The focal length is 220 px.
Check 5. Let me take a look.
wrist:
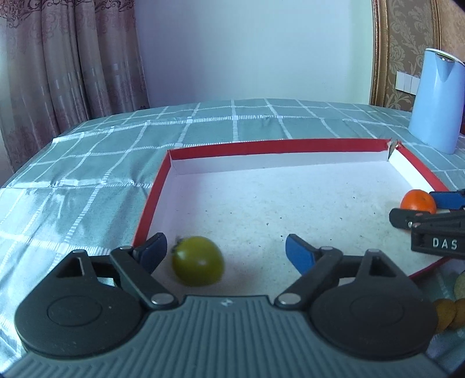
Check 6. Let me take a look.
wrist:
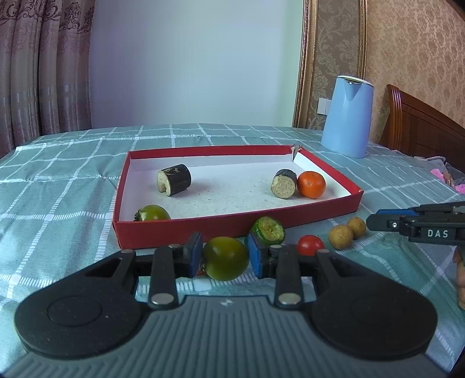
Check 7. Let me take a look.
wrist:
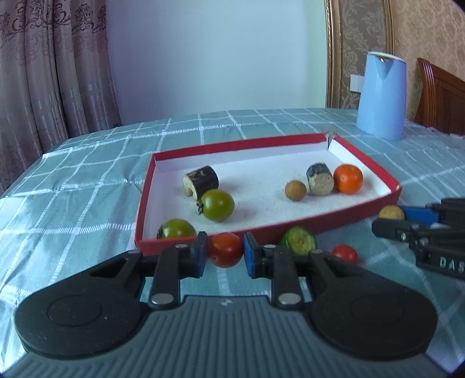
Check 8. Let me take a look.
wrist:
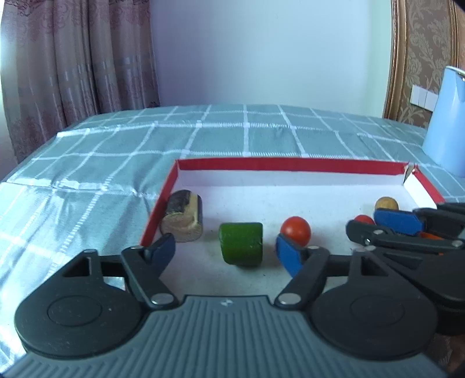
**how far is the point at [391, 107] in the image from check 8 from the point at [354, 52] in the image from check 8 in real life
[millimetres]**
300 millimeters.

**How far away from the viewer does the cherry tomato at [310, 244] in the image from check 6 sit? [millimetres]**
189 millimeters.

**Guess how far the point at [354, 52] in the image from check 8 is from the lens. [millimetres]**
732 millimeters.

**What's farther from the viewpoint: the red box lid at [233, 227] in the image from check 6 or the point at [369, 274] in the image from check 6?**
The red box lid at [233, 227] in the image from check 6.

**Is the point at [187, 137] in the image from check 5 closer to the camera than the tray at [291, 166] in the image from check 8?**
No.

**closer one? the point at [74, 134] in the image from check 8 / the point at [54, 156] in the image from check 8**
The point at [54, 156] in the image from check 8.

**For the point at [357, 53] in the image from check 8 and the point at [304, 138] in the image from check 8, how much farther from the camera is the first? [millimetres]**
365 millimeters.

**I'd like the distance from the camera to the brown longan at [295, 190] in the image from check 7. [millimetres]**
248 millimeters.

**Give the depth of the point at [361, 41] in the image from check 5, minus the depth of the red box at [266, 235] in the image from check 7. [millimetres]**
520 millimeters.

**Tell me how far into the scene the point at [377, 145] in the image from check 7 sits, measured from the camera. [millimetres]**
410 millimeters.

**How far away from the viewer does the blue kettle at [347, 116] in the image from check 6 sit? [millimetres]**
521 millimeters.

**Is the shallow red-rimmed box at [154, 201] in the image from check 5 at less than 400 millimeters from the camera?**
Yes.

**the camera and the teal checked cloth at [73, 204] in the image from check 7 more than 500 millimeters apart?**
No.

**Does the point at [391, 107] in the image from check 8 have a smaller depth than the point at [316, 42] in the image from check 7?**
Yes.

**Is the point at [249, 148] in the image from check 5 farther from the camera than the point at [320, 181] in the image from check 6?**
No.

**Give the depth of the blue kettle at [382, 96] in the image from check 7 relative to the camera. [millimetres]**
417 millimeters.

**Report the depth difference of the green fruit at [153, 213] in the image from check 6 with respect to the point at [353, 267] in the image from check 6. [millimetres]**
114 millimeters.

